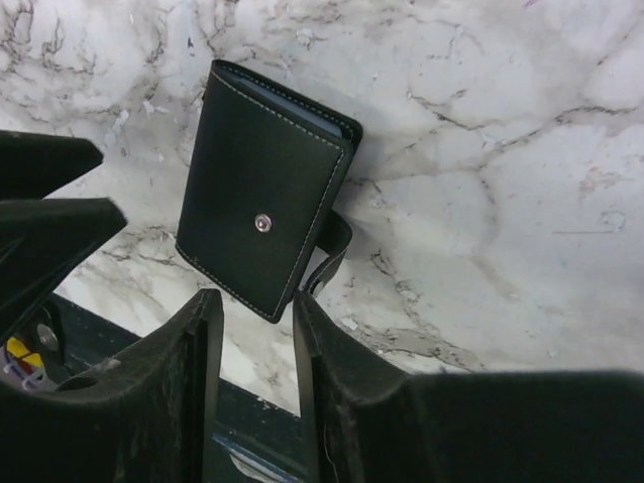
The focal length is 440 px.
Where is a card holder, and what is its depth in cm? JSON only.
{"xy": [277, 144], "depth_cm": 18.3}
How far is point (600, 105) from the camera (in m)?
0.136
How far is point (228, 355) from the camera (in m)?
0.285
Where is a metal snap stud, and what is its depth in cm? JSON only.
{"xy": [261, 220], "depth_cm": 20.2}
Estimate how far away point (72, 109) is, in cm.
27.2
